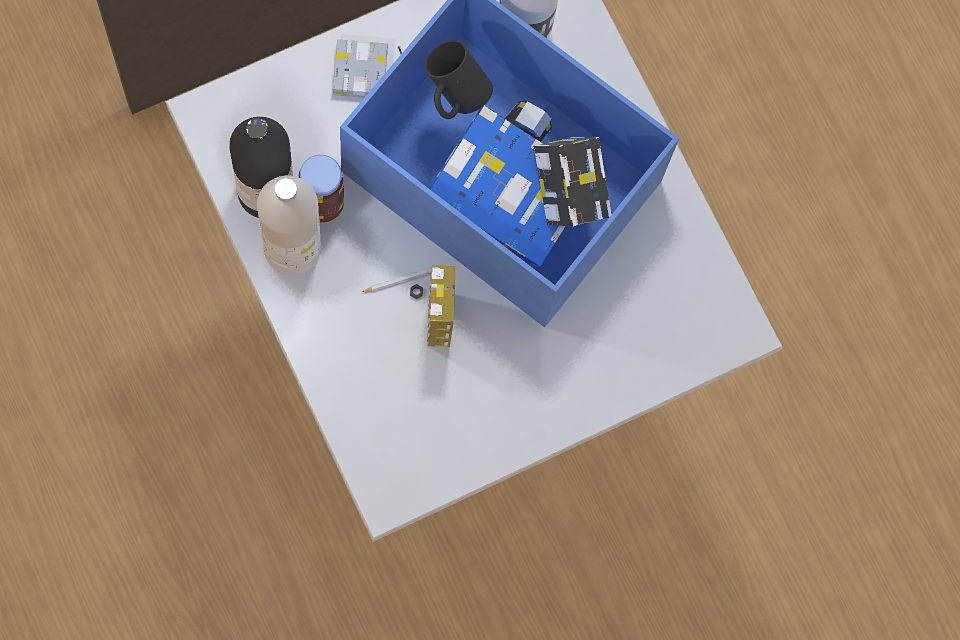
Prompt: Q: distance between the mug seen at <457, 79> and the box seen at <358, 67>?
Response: about 0.9 ft

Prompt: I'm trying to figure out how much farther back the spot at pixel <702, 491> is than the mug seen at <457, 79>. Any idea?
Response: about 3.4 ft

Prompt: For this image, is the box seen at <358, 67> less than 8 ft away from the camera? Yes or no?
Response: no

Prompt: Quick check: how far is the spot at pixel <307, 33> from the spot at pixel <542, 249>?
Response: about 4.3 ft

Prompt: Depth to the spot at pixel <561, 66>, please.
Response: about 11.5 ft

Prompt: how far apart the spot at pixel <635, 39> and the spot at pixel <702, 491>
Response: about 3.0 ft

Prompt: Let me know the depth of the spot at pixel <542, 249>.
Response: about 11.5 ft

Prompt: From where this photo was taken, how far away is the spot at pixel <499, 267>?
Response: about 11.4 ft

